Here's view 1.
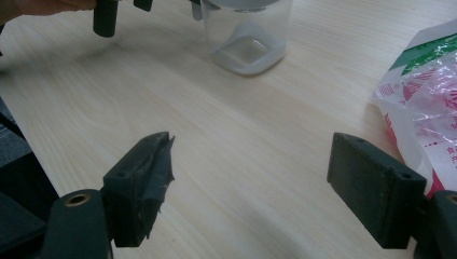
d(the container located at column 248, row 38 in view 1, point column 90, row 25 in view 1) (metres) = 0.27
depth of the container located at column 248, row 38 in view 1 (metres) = 0.22
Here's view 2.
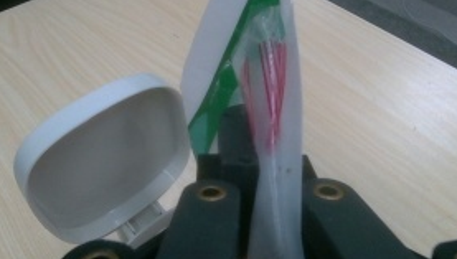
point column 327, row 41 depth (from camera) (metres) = 0.44
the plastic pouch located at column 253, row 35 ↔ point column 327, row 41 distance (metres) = 0.37
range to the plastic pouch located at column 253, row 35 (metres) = 0.09
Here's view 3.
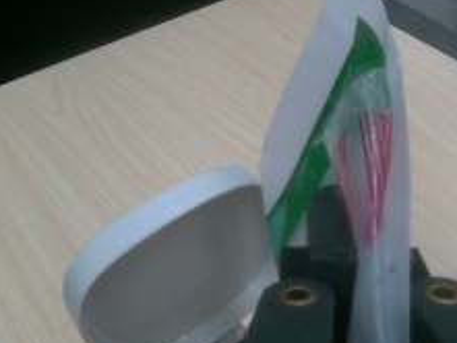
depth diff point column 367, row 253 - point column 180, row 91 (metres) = -0.38
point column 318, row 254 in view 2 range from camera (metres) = 0.06
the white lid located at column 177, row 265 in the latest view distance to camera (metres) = 0.15
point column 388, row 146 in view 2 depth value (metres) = 0.35
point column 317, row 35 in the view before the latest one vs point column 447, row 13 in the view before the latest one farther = point column 447, row 13 in the view before the latest one
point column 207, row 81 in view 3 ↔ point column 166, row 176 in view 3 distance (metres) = 0.13
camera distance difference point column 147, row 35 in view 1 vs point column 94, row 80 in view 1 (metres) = 0.05
